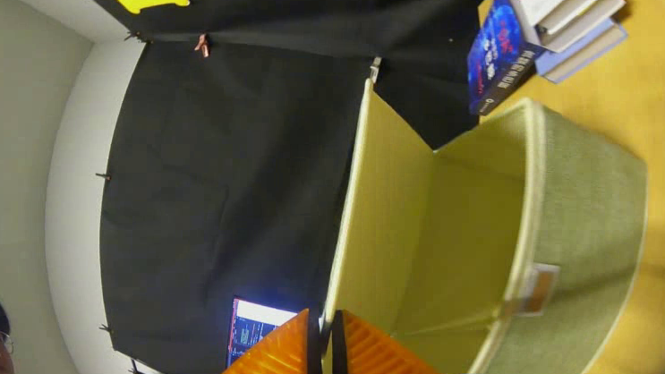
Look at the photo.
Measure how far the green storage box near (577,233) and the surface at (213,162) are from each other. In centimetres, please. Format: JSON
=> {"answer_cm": 115.9}
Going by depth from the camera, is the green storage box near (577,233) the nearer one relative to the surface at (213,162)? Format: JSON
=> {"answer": true}
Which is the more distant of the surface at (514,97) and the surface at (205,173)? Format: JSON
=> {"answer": "surface at (205,173)"}
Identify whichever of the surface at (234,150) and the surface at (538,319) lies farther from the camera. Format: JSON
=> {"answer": "surface at (234,150)"}
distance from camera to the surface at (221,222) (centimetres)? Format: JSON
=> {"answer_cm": 106.9}
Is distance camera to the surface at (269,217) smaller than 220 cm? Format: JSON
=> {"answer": true}
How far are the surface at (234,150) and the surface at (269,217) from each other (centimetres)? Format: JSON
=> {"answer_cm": 32.6}
